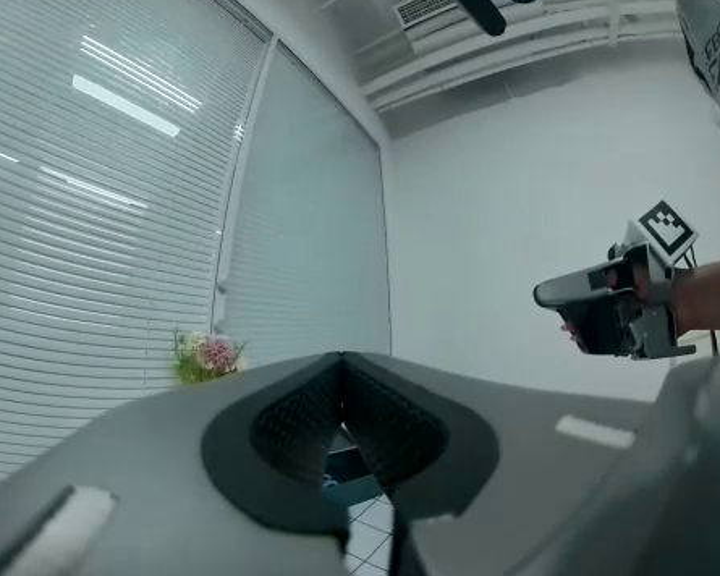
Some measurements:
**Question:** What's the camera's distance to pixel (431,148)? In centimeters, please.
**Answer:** Depth: 174.5 cm.

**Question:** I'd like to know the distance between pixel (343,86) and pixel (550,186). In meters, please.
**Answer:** My estimate is 1.535 m.

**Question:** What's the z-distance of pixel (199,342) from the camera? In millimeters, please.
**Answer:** 468 mm, roughly.

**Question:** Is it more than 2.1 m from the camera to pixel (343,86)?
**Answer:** no

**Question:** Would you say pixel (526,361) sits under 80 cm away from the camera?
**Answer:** no

